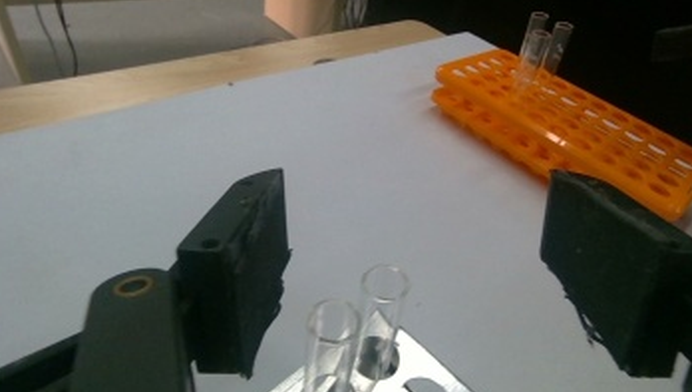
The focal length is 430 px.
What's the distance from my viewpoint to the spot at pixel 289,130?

Depth: 39 cm.

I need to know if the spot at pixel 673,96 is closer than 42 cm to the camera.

Nope.

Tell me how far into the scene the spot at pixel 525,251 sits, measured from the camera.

Approximately 32 cm.

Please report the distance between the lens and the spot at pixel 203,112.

It's roughly 39 cm from the lens.

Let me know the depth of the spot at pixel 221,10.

Depth: 226 cm.

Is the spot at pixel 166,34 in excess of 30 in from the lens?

Yep.

